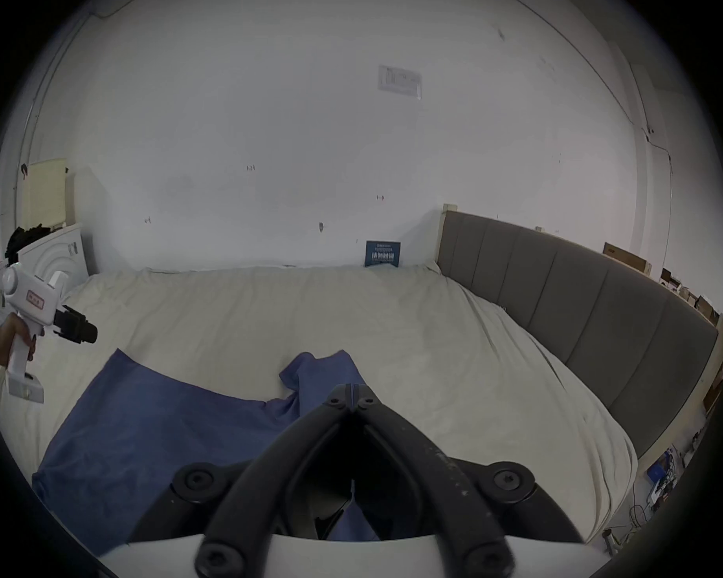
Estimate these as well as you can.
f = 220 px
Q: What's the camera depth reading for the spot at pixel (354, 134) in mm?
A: around 870 millimetres
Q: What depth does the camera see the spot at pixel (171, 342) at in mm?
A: around 399 millimetres
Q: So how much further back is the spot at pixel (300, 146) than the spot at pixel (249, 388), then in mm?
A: around 509 millimetres
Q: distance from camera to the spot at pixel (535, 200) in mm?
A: around 1151 millimetres
